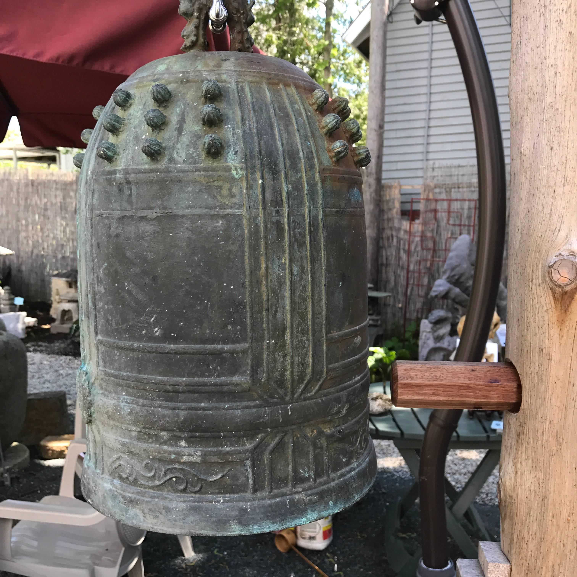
more distant of the stone statue seen at (456, 303) / the bell rim: the stone statue
the bell rim longest visible dimension: 0.45 m
breadth of the stone statue seen at (456, 303): 0.37 m
measured distance the stone statue seen at (456, 303) to the bell rim seen at (231, 509): 2.77 m
